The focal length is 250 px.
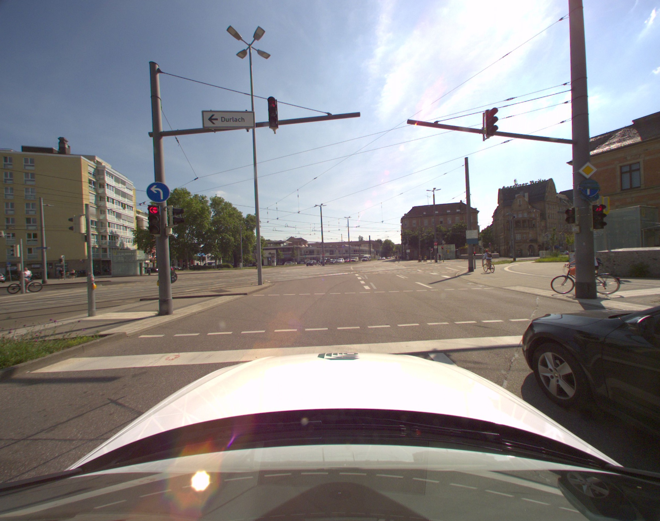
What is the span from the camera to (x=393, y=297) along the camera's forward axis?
9.77 metres

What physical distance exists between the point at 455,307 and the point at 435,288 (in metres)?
4.80

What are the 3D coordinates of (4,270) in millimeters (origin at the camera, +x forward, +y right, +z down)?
(43982, -58716, 2006)

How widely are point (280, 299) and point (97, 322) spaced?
529 cm

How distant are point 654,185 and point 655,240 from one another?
4.92 m

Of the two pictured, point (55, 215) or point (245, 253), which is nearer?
point (55, 215)

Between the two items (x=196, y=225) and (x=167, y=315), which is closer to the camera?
(x=167, y=315)

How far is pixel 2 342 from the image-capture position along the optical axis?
3.89 m

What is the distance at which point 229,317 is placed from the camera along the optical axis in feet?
22.3

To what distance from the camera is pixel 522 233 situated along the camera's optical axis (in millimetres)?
78120

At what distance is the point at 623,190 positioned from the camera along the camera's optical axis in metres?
23.8

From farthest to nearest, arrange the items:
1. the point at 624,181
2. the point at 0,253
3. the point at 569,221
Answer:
1. the point at 0,253
2. the point at 624,181
3. the point at 569,221

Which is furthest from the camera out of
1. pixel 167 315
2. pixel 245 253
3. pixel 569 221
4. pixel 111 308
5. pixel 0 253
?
pixel 245 253

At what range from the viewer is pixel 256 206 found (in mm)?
14642

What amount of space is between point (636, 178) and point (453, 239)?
167 feet

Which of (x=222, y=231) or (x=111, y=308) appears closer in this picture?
(x=111, y=308)

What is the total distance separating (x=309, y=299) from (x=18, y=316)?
977cm

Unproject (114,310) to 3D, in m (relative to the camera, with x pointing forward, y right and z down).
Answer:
(8.51, -7.60, 1.77)

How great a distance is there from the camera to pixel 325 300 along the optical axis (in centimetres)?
955

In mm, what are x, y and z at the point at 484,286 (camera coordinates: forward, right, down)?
(12696, 7714, 1416)

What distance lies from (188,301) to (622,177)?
125 feet

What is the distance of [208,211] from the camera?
63.8m

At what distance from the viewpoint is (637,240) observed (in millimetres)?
17299
